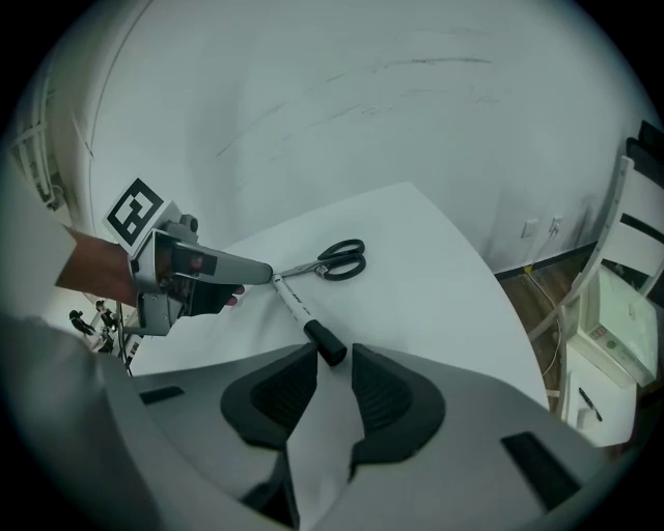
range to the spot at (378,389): 0.069 metres.
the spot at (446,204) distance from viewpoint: 0.482 metres.
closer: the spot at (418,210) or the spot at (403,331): The spot at (403,331).
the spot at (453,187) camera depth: 0.440 metres.
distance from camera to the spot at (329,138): 0.411 metres.
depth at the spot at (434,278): 0.126 metres.
